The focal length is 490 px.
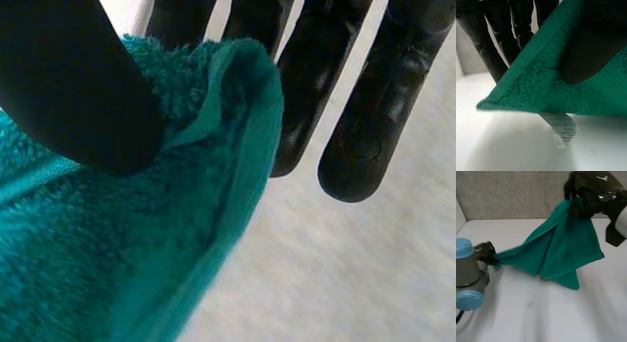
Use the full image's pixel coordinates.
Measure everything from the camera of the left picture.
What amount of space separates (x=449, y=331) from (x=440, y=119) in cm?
27.2

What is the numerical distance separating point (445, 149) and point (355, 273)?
0.20m

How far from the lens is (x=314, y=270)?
2.343 feet

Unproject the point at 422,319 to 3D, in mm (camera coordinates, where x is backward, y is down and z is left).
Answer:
(-632, 191, -250)

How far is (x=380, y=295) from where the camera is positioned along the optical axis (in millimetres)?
663

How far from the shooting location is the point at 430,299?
0.63 meters

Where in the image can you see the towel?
(59, 304)

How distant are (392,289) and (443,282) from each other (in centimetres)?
6.4

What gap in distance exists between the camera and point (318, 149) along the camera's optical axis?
736 millimetres

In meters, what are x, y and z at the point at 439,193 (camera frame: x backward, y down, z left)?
(-0.644, 0.029, -0.274)

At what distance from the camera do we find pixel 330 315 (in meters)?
0.69

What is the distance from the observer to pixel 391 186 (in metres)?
0.68

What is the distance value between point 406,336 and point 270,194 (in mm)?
277

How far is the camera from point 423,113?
669 millimetres

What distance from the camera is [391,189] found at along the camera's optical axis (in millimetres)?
676
